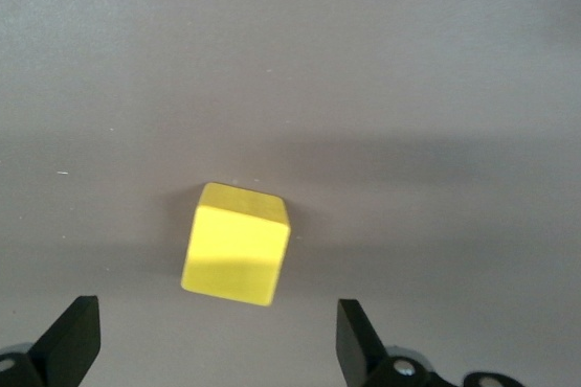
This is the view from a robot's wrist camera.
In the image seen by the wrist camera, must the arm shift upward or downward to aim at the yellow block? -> Up.
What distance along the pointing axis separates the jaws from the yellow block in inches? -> 2.0 inches.
